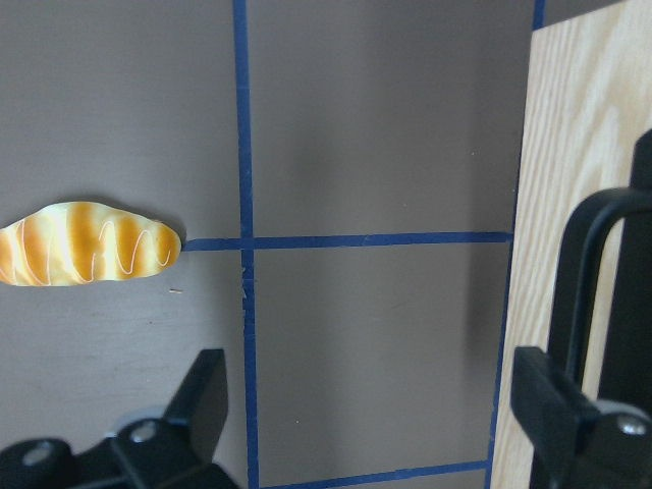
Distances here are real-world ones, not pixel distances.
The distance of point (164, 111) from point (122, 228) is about 9.1cm.
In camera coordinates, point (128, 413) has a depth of 40.0cm.
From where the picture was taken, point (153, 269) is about 35.3cm away.
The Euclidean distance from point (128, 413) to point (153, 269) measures 13.8cm.
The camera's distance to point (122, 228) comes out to 33.9cm.
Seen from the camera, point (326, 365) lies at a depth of 42.6cm.
